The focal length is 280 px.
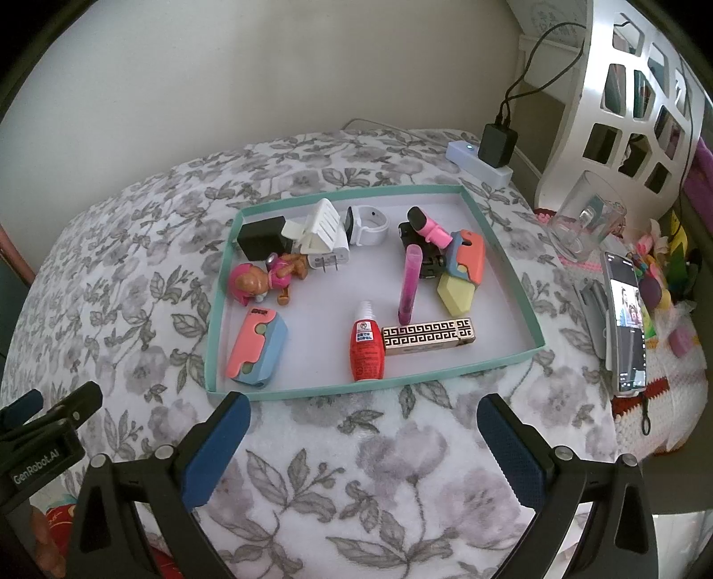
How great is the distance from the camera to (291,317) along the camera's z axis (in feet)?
0.84

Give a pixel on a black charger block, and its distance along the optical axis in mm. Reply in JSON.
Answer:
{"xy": [261, 236], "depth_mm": 263}

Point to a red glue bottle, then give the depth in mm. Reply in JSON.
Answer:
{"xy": [366, 352], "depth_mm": 215}

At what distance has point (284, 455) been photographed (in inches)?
7.65

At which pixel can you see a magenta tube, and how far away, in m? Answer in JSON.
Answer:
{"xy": [409, 283], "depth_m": 0.198}

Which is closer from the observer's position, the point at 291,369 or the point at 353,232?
the point at 291,369

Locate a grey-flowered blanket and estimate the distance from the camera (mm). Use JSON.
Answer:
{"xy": [383, 450], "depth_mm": 195}

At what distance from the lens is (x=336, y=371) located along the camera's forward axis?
0.23 m

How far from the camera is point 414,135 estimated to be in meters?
0.45

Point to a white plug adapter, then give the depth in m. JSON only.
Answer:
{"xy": [329, 259], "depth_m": 0.273}

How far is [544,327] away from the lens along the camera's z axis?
9.48 inches

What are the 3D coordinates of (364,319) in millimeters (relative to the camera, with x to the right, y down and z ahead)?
(3, 4, 230)

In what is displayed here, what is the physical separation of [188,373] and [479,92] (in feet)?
2.35

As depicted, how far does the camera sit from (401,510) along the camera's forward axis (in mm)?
169

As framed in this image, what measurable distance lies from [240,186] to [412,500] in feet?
1.54

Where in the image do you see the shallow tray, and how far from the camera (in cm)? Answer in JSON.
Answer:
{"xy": [509, 274], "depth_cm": 25.0}

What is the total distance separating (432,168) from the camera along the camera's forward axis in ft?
1.27

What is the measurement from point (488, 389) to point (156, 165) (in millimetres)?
826

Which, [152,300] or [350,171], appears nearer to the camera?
[152,300]

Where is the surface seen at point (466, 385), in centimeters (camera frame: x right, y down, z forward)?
(9.1, 6.2, 21.8)

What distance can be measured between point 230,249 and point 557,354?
1.212 feet

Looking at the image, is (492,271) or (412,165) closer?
(492,271)

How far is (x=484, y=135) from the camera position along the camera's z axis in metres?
0.32
